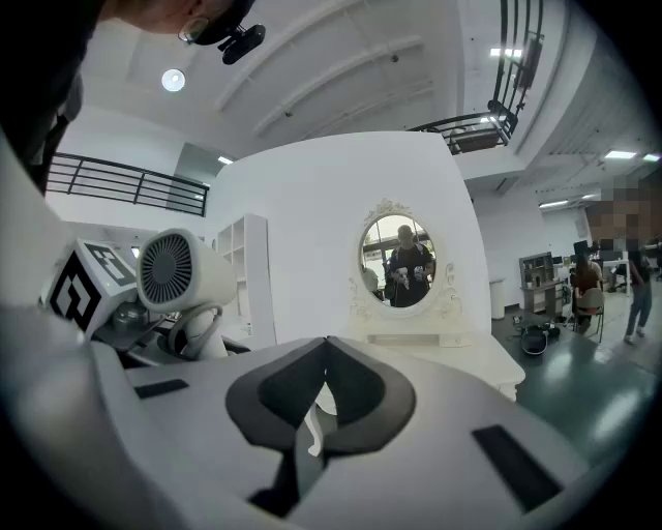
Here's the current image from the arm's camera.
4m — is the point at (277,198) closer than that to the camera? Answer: yes
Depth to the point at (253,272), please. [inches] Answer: The depth is 51.9in.
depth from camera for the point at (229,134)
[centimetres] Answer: About 321.7cm.
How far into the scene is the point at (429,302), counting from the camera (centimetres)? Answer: Roughly 76.1cm from the viewpoint.
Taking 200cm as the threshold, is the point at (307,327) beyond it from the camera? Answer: no
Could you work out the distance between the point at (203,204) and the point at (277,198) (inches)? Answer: About 111.7in.
